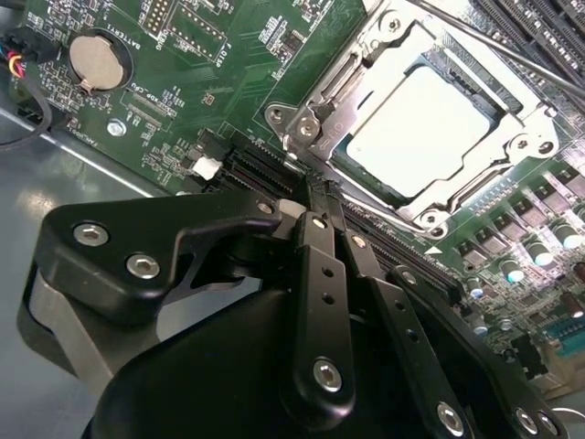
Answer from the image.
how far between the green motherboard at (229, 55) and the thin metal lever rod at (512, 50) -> 10.0 cm
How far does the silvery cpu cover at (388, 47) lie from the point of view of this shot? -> 12.3 cm
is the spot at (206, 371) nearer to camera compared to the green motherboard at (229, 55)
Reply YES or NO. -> YES
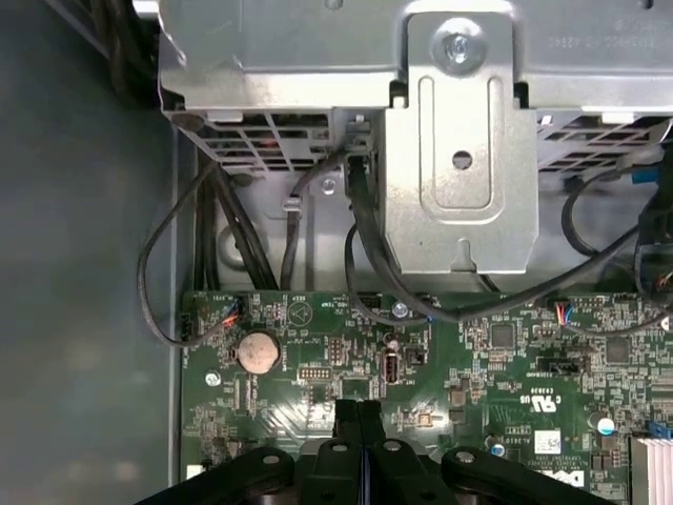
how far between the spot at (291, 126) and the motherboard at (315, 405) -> 13.4 cm
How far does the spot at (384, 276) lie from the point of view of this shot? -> 14.8 cm
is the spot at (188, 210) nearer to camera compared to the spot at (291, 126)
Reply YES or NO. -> NO
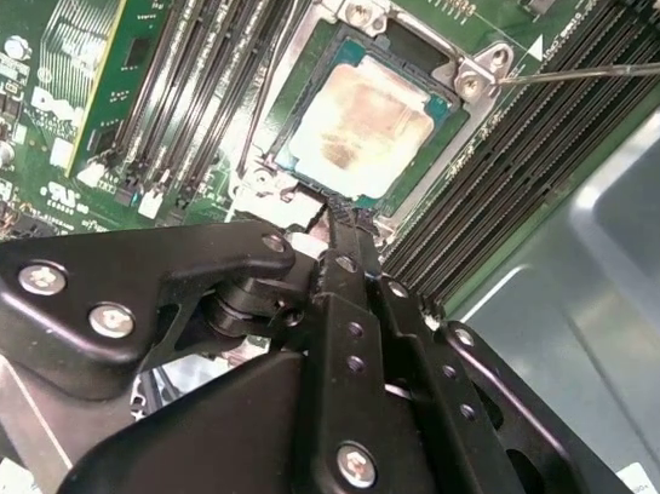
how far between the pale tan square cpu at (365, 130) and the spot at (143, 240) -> 10.9 cm
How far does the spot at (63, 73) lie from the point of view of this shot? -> 17.1 cm
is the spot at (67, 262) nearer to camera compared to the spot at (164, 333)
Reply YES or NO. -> YES
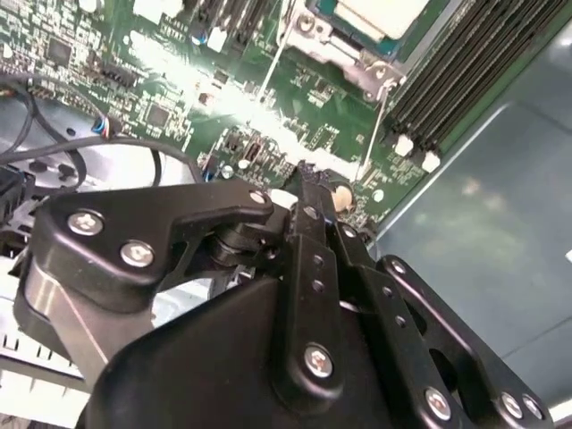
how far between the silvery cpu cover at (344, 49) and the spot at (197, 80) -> 8.2 cm
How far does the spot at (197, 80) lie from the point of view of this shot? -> 19.7 cm
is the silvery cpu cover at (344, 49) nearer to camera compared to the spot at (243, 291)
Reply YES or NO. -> NO
